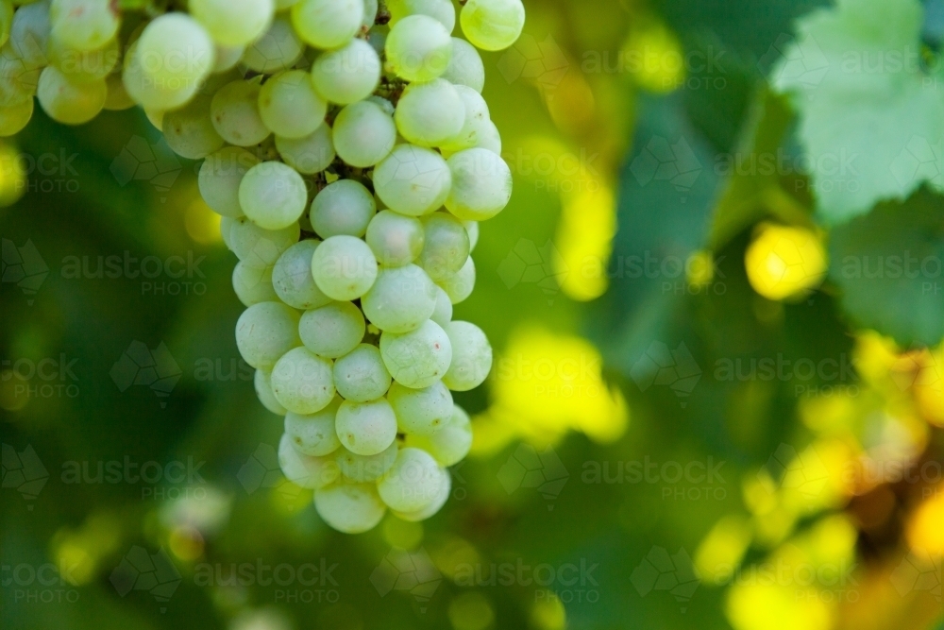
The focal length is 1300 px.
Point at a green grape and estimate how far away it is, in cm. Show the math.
Pixel: (413, 180)
Opposite edges: (374, 177), (451, 184)
Apparent span = sqrt((451 - 374)^2 + (184 - 177)^2) = 77 px
Physical span: about 1.6 cm
Depth = focal length * physical span / apparent span = 1300 * 1.6 / 77 = 27.0 cm
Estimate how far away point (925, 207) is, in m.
0.353
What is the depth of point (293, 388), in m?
0.277
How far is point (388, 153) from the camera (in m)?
0.267
